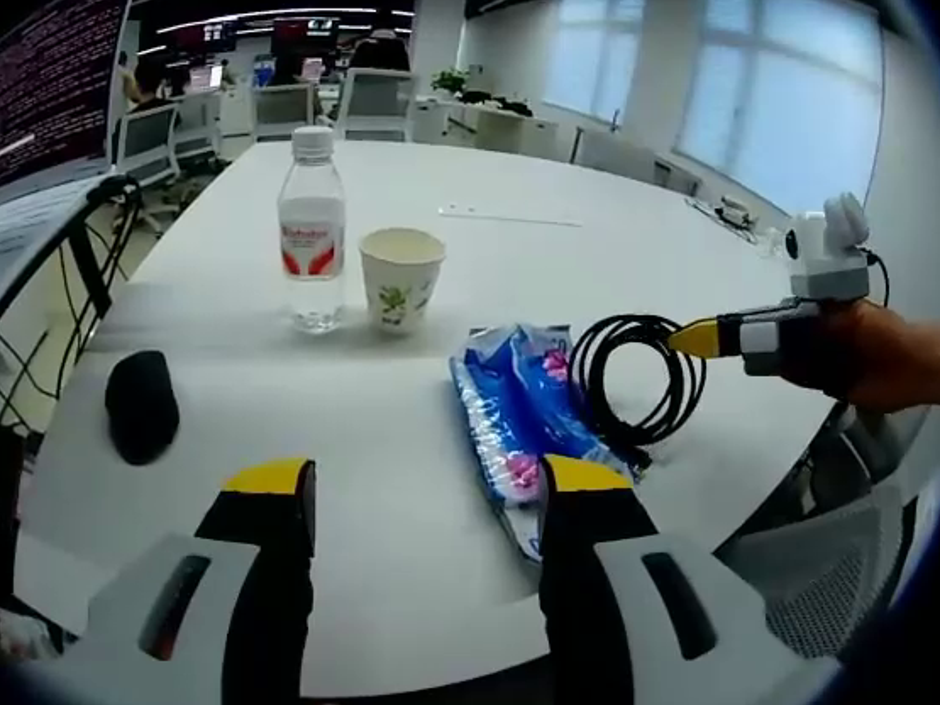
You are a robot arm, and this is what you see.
Q1. Of the black mouse @ 139,400 or the paper cup @ 388,275, which one would someone be wrong to call the one on the right in this photo? Return JSON.
A1. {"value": "the black mouse"}

Q2. Would the right arm have the shorter reach to the black mouse @ 139,400, if arms stood at the photo's left and right edges? Return JSON.
A2. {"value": "no"}

